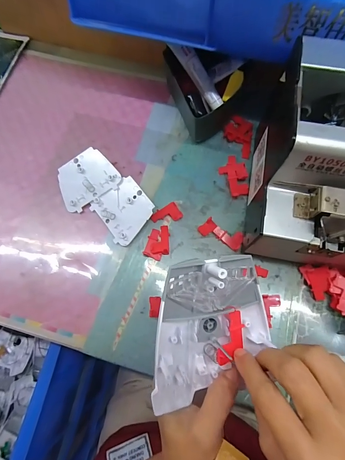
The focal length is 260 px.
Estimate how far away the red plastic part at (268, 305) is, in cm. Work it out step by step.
Edge pixels: (264, 294), (271, 328)
Physical size: about 4.0 cm
Size in pixels = sqrt((271 - 264)^2 + (328 - 294)^2) = 35 px
Depth = focal length * physical size / size in pixels = 260 * 4.0 / 35 = 29.7 cm
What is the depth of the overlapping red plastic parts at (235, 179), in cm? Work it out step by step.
Edge pixels: (228, 157), (248, 193)
Physical size: about 5.6 cm
Size in pixels = sqrt((248 - 228)^2 + (193 - 157)^2) = 41 px
Depth = focal length * physical size / size in pixels = 260 * 5.6 / 41 = 35.5 cm
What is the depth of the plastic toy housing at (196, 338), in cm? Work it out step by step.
Edge pixels: (185, 262), (185, 407)
Physical size: about 10.9 cm
Size in pixels = 407 - 262 = 145 px
Depth = focal length * physical size / size in pixels = 260 * 10.9 / 145 = 19.5 cm
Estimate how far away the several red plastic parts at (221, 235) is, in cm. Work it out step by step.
Edge pixels: (199, 226), (241, 246)
Physical size: about 6.0 cm
Size in pixels = sqrt((241 - 199)^2 + (246 - 226)^2) = 47 px
Depth = focal length * physical size / size in pixels = 260 * 6.0 / 47 = 33.2 cm
